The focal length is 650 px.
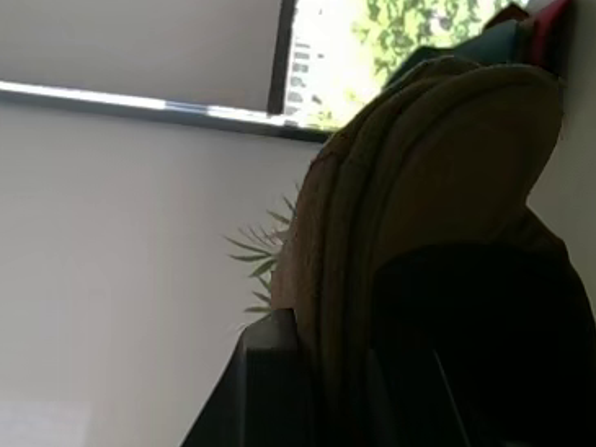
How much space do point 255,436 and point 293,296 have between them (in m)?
0.023

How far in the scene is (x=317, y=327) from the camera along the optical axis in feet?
0.263

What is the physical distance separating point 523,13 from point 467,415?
2.467 ft

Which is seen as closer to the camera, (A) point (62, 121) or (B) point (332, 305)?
(B) point (332, 305)

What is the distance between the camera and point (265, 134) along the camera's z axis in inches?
40.22

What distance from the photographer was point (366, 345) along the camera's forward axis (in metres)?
0.080

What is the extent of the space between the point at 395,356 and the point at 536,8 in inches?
28.35

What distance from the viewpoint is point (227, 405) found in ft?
0.229

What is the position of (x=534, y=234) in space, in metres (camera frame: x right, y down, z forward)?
(0.056, 0.003, 0.158)

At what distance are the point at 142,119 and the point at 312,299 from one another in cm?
95.6

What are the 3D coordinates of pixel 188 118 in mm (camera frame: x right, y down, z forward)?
(-173, -164, 1014)

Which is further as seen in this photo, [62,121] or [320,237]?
[62,121]

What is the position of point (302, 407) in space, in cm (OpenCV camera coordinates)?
(0.0, 2.0, 6.8)

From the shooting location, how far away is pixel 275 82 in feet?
3.766

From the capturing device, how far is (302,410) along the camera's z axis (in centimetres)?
6.8

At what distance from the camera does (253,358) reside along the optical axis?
7.5 centimetres

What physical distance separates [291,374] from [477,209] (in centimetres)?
7.7

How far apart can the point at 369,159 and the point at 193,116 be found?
3.141 ft

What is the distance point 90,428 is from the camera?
733mm

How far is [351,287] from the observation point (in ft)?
0.269
